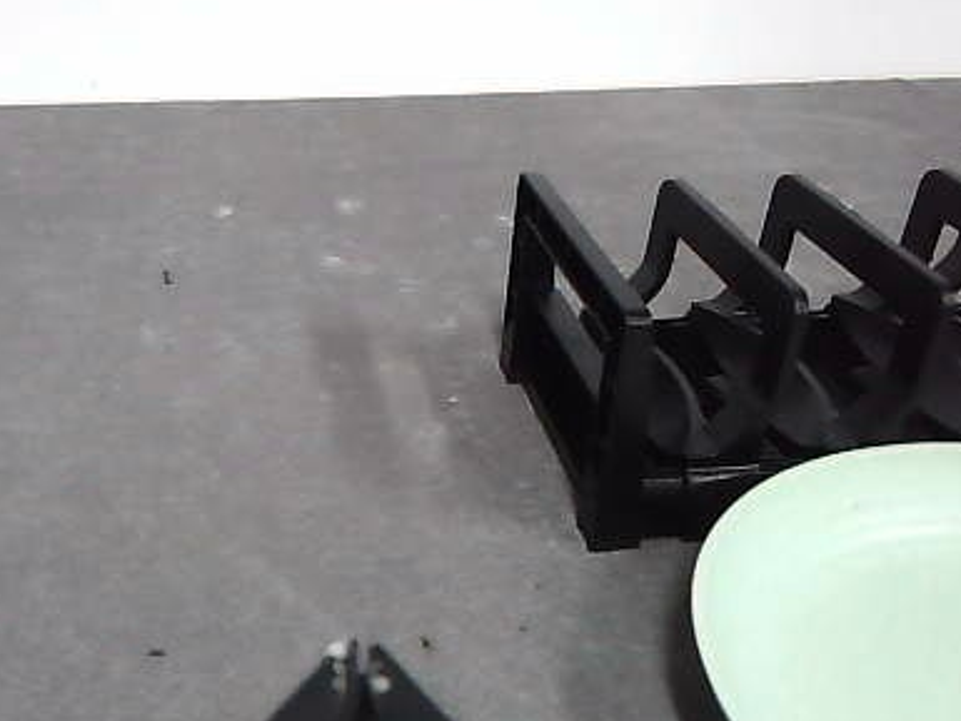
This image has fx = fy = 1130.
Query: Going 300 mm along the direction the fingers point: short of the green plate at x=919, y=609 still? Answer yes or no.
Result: no
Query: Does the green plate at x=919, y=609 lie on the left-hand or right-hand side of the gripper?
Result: right
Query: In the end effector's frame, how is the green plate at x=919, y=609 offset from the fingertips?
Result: right 157 mm / down 81 mm / forward 169 mm
